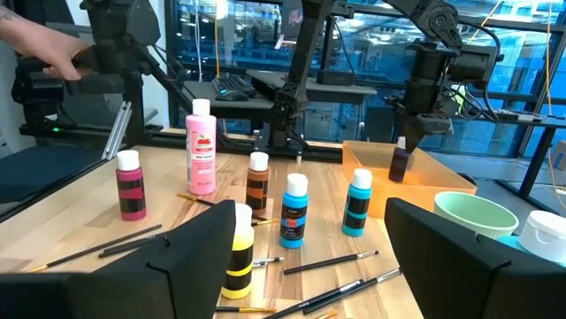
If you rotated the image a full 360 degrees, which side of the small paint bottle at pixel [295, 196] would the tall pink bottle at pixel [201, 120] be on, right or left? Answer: left
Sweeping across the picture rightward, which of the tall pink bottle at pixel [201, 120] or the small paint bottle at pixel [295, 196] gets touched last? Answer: the small paint bottle
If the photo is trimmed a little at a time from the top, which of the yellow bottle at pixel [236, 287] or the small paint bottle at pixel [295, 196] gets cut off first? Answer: the small paint bottle
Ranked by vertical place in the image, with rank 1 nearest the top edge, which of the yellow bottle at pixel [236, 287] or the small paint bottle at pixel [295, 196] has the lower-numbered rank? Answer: the small paint bottle
